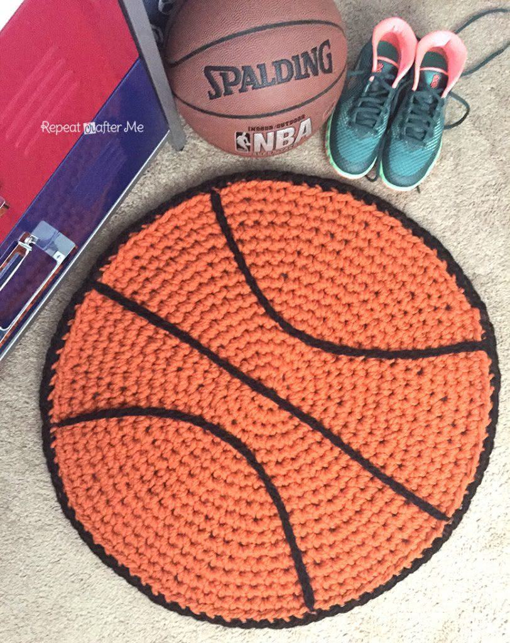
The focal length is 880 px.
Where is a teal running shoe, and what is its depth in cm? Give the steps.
Position in the image: (369, 98)
Opposite edges: (341, 176), (401, 19)
Apparent size = sqrt((401 - 341)^2 + (176 - 19)^2) = 168 px
Real size ≈ 26.0 cm
Distance = focal length * real size / apparent size = 880 * 26.0 / 168 = 136.2 cm
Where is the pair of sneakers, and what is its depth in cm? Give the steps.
Position in the image: (396, 105)
Opposite edges: (360, 177), (433, 31)
Apparent size = sqrt((433 - 360)^2 + (177 - 31)^2) = 163 px
Real size ≈ 25.0 cm
Distance = focal length * real size / apparent size = 880 * 25.0 / 163 = 135.0 cm
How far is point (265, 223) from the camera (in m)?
1.366
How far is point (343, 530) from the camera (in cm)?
135.9
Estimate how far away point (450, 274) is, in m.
1.374
